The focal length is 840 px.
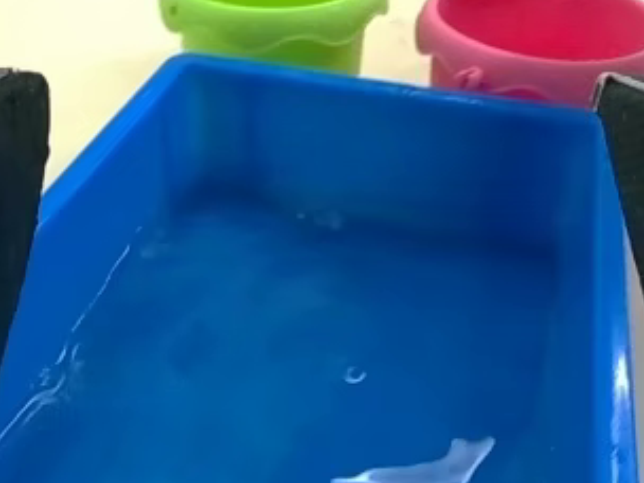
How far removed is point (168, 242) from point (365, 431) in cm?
12.7

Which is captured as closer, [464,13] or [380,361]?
[380,361]

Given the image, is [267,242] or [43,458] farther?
[267,242]

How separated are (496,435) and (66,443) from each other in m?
0.148

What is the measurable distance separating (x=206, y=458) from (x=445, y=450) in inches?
3.19

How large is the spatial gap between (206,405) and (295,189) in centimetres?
12.4

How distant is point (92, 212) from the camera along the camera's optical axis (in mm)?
324

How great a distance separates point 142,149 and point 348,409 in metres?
0.139

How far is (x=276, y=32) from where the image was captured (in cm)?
39.4

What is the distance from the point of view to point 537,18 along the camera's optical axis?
17.96 inches

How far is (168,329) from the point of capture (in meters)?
0.335

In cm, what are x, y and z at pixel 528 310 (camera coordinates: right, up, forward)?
(8.2, -2.7, 34.7)

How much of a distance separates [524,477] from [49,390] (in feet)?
0.550

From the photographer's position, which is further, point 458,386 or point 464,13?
point 464,13

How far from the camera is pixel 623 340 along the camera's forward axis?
24.8cm

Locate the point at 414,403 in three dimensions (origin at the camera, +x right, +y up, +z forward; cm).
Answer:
(3.2, -5.7, 31.1)

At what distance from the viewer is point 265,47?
0.397 meters

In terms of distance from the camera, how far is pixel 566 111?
34.5 centimetres

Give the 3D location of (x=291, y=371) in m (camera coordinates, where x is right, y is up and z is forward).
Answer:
(-0.012, -0.048, 0.322)

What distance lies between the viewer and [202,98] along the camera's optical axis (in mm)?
380

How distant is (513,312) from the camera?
0.346m
